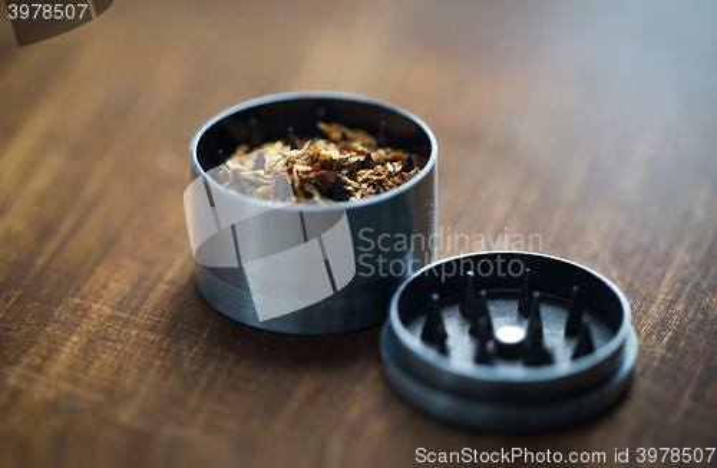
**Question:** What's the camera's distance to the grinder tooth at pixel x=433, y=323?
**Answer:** 22.0 cm.

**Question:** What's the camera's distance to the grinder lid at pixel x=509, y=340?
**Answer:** 22.1 cm.

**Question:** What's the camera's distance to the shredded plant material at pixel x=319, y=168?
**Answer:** 23.7 cm.

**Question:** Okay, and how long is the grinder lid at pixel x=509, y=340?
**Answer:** 4.9 cm.

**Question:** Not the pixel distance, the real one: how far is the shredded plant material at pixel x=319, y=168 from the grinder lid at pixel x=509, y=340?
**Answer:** 5.4 cm.

